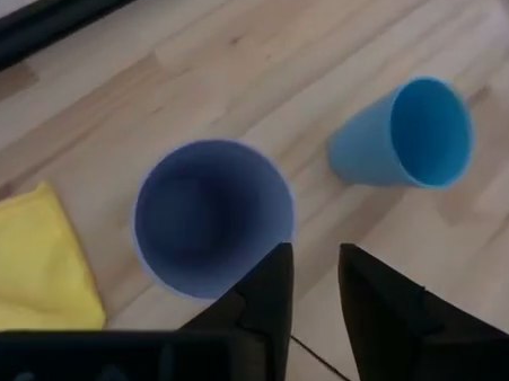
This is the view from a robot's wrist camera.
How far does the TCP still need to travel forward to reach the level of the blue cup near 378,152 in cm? 15.3 centimeters
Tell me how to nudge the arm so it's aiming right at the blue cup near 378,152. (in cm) Right 5.4 centimeters; up 0.1 centimeters
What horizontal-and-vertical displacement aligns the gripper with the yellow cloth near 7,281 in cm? Left 19.5 centimeters; down 7.6 centimeters
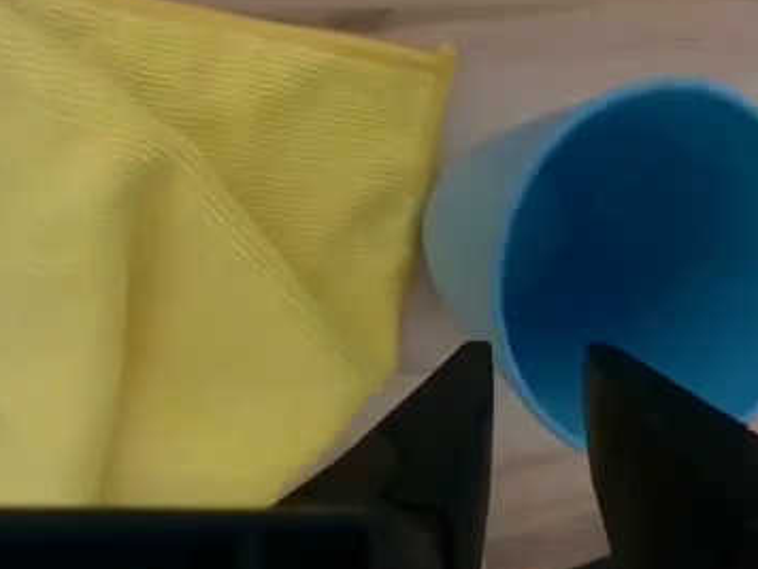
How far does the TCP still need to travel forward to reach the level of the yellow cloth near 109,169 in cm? 7.5 centimeters
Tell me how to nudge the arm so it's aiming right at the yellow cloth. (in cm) Left 10.4 centimeters; up 1.7 centimeters
